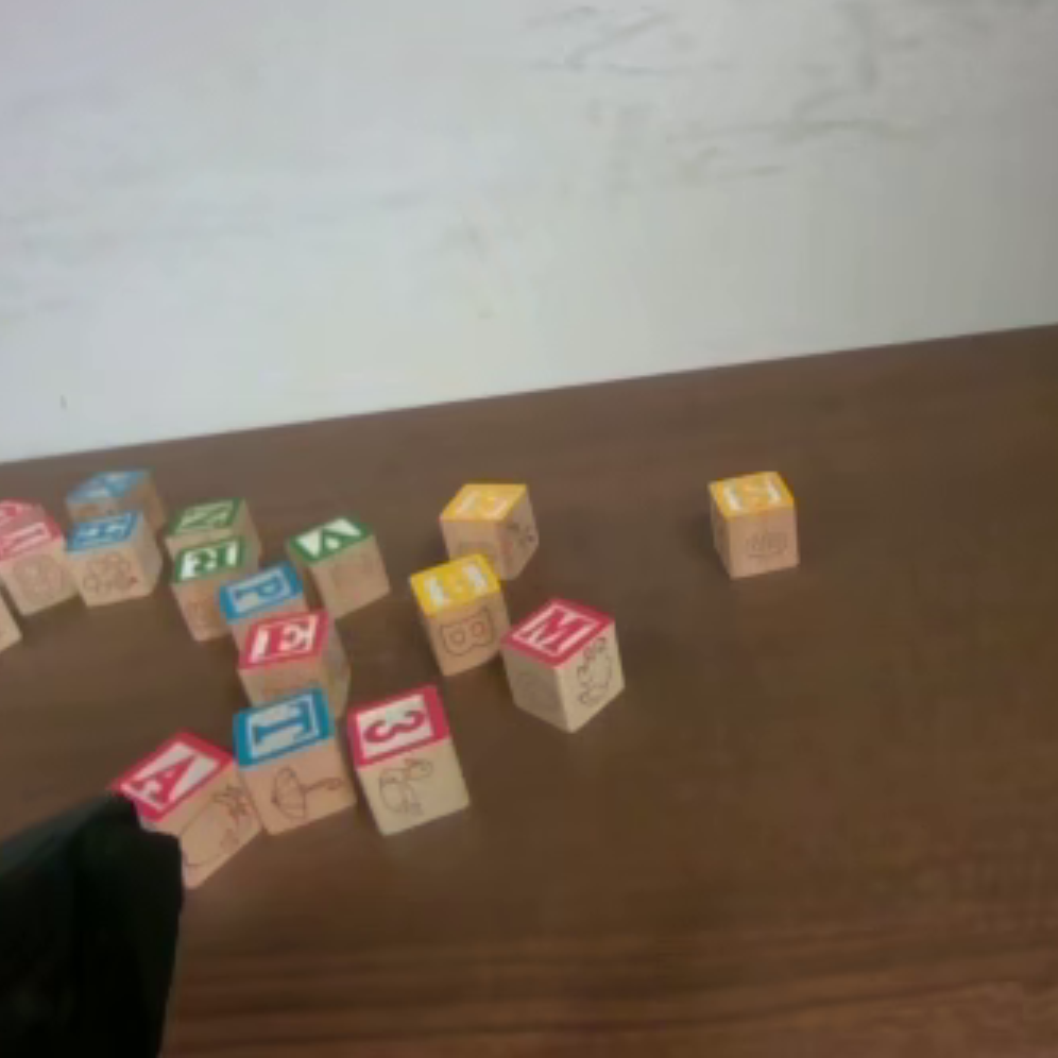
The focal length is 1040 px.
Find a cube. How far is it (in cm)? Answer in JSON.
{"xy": [288, 750], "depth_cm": 32.7}
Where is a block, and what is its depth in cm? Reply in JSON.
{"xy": [399, 740], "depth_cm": 32.8}
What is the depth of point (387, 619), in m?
0.441
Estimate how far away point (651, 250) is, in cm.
59.6
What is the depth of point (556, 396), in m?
0.625
